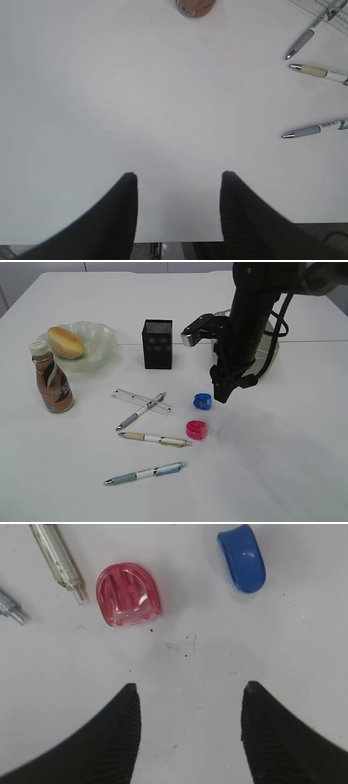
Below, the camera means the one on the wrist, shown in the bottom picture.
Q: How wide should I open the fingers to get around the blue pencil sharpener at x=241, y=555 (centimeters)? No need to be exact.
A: Approx. 2 cm.
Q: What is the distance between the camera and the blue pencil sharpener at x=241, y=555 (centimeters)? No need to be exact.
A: Approx. 16 cm.
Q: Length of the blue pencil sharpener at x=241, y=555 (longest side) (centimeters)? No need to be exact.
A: Approx. 4 cm.
